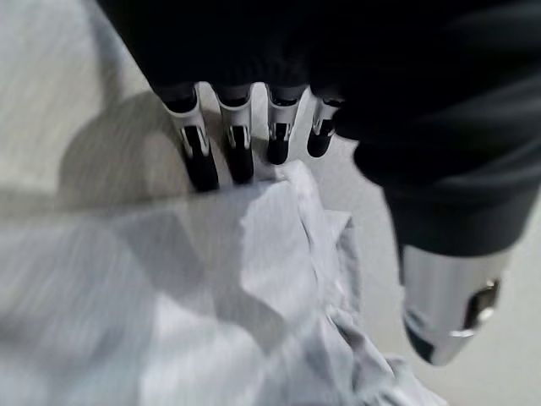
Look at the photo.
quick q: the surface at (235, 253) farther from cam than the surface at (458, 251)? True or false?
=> true
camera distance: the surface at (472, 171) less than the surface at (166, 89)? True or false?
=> true
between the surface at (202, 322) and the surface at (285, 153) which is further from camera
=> surface at (285, 153)
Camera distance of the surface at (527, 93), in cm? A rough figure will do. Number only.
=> 5
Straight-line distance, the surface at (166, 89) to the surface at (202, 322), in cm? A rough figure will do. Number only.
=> 11
